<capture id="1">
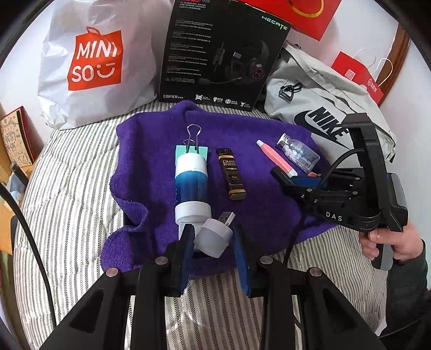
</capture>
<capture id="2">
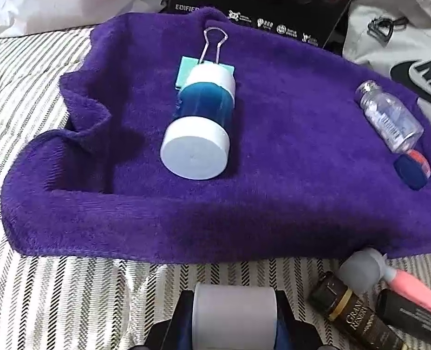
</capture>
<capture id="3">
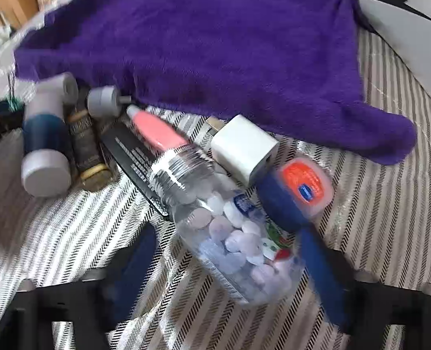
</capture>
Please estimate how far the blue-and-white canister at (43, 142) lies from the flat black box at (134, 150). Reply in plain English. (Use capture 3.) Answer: Approximately 6.3 centimeters.
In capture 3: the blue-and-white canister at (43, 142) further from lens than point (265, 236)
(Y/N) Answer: Y.
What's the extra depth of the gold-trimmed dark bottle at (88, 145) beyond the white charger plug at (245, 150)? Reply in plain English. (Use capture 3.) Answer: The gold-trimmed dark bottle at (88, 145) is 2.7 centimeters farther back.
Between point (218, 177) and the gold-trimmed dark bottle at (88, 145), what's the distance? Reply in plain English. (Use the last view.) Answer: Estimated: 9.9 centimeters.
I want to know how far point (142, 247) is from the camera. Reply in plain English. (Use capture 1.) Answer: Depth: 12.5 centimeters.
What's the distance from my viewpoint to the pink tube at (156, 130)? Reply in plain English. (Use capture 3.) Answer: 15.1 centimeters, roughly.
